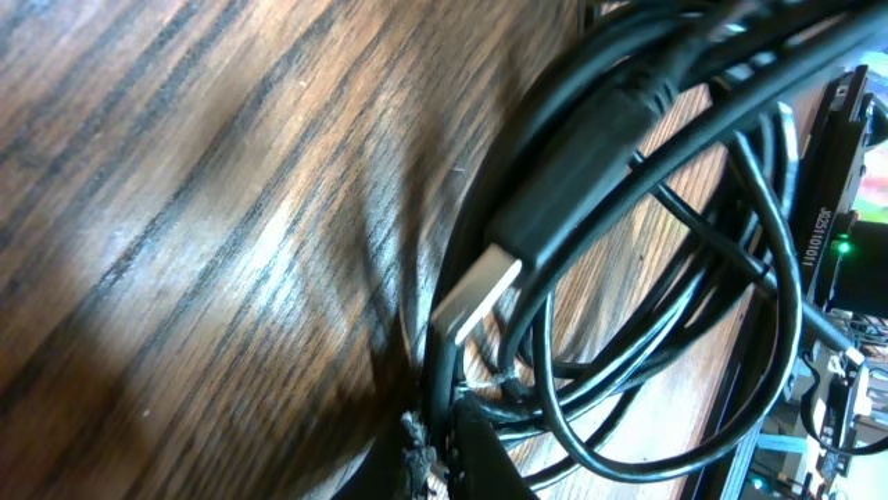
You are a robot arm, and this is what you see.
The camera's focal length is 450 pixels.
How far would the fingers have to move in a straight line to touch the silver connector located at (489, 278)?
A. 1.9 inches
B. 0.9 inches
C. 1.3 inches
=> C. 1.3 inches
